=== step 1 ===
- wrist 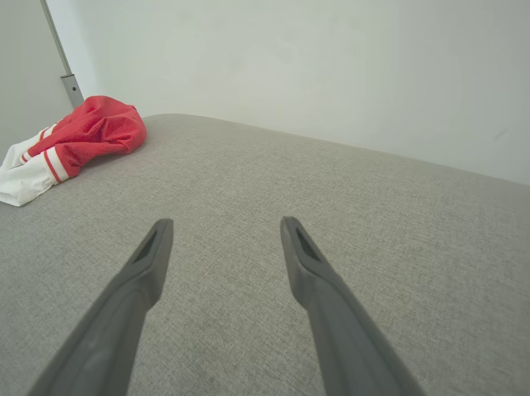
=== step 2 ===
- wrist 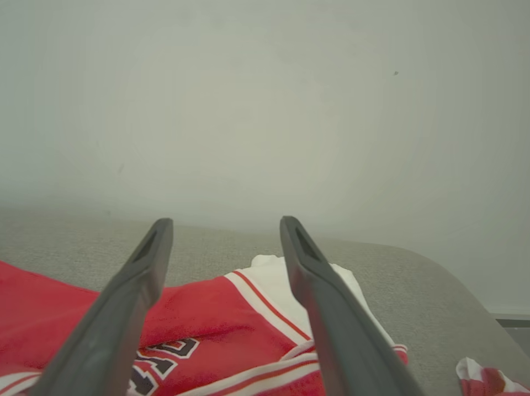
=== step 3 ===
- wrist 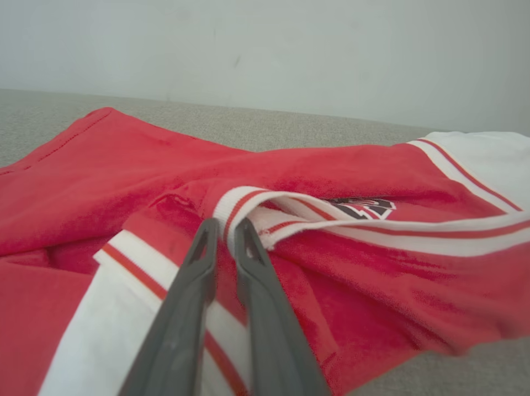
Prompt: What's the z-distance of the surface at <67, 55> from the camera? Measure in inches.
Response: 17.1 inches

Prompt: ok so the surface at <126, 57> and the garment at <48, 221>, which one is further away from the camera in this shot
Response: the surface at <126, 57>

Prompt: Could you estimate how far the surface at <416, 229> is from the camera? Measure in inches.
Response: 5.8 inches

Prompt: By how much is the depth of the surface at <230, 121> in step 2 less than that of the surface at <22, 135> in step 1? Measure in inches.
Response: 15.2 inches

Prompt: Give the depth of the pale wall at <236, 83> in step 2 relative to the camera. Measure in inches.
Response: 15.6 inches

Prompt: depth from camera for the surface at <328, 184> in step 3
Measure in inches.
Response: 6.4 inches

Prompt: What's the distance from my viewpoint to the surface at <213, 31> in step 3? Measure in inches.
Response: 15.7 inches

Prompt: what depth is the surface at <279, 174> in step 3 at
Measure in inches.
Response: 6.2 inches

